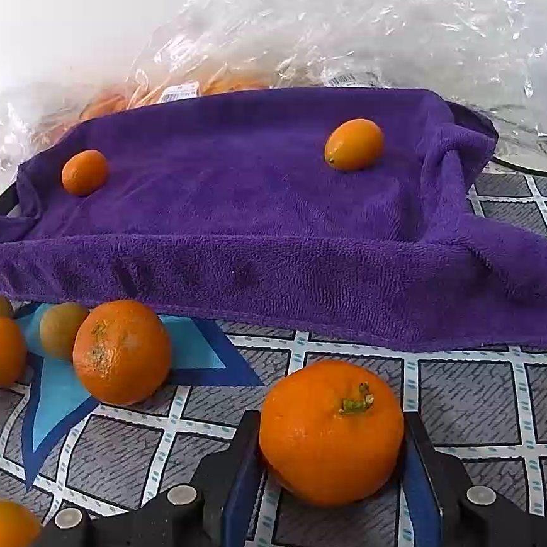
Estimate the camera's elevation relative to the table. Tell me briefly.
It's 0.118 m up.
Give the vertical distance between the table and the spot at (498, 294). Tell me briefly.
It's 0.019 m up.
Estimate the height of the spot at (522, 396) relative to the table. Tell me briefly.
It's 0.000 m up.
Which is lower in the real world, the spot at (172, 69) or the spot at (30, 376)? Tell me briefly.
The spot at (30, 376) is lower.
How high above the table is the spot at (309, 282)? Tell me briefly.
Its height is 0.023 m.
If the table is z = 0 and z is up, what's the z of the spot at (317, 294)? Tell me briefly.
It's 0.018 m up.
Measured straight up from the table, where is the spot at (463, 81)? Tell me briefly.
Its height is 0.027 m.
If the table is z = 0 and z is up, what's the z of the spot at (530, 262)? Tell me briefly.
Its height is 0.030 m.
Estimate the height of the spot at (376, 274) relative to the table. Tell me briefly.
Its height is 0.028 m.
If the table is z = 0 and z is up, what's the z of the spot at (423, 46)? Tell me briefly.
It's 0.060 m up.
